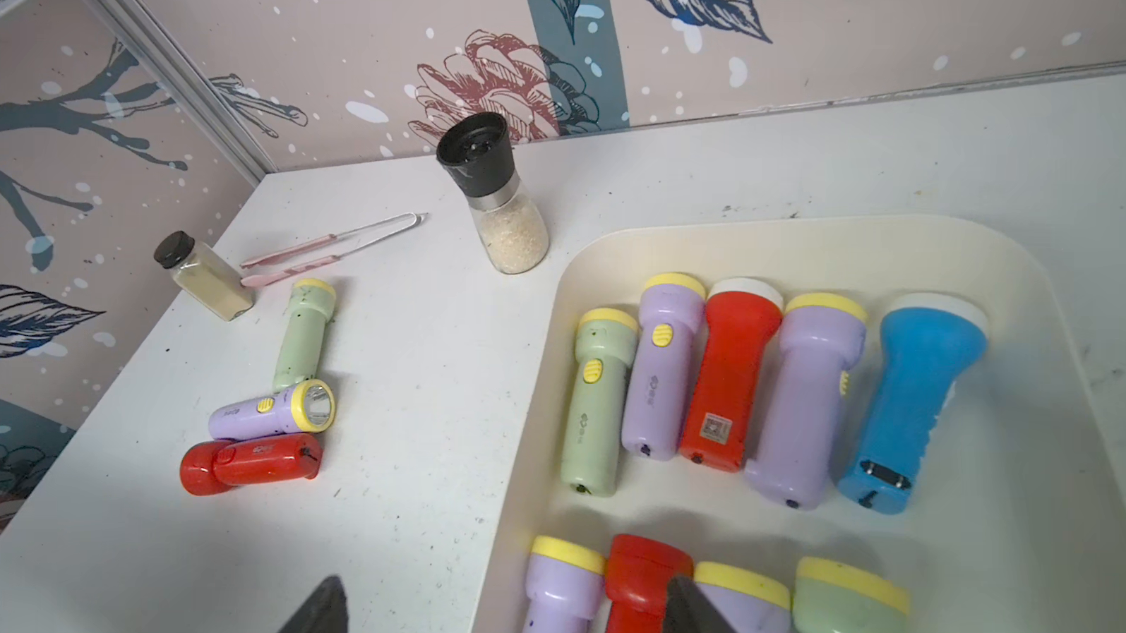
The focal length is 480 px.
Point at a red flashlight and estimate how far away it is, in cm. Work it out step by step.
Location: (742, 305)
Edges: (702, 464), (753, 279)
Size in pixels = √((753 - 702)² + (464 - 279)²) = 192 px
Physical size ≈ 11.8 cm
Distance = focal length · physical size / size in pixels = 480 · 11.8 / 192 = 29.5 cm
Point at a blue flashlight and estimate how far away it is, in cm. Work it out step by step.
Location: (935, 328)
Edges: (850, 498), (952, 296)
Size in pixels = √((952 - 850)² + (498 - 296)²) = 226 px
Physical size ≈ 12.0 cm
Distance = focal length · physical size / size in pixels = 480 · 12.0 / 226 = 25.5 cm
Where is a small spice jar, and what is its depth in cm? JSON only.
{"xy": [474, 146], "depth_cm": 39.1}
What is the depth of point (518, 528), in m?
0.279
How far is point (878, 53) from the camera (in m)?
0.431
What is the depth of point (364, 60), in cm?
61.2
